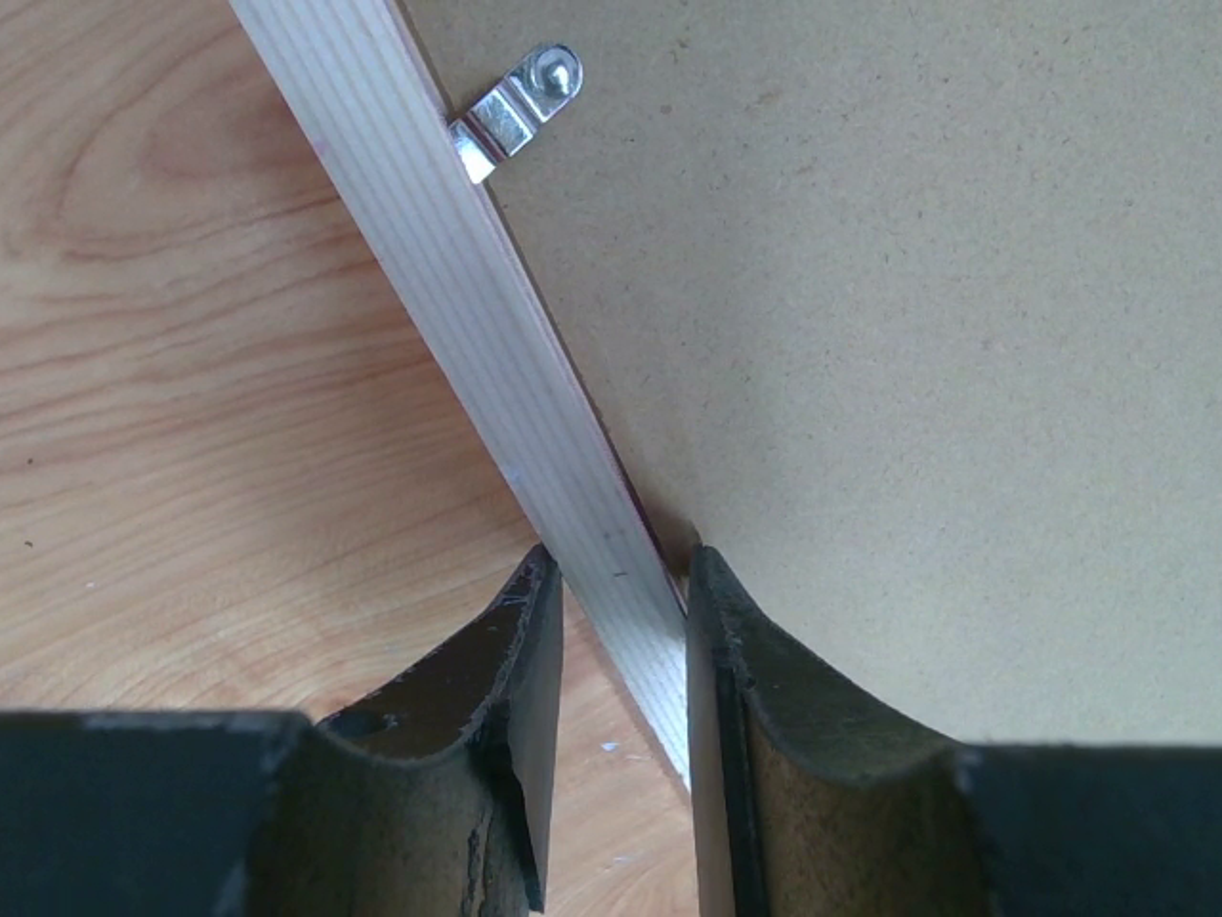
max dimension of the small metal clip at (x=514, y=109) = 2.1 cm
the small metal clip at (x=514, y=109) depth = 11.2 cm
